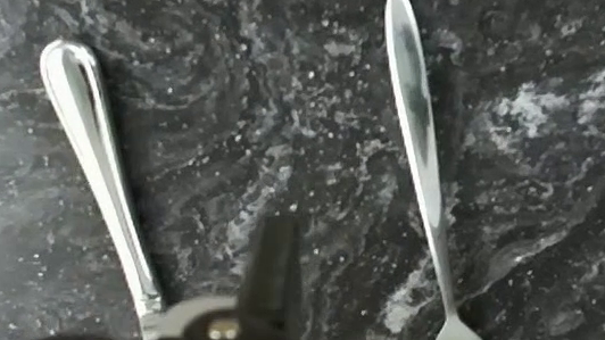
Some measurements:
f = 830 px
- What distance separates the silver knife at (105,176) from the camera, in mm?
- 327 mm
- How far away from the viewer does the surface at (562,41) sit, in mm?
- 292 mm
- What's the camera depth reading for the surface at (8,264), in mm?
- 349 mm
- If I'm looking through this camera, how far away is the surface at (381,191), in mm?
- 317 mm
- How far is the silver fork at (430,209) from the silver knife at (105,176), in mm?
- 125 mm
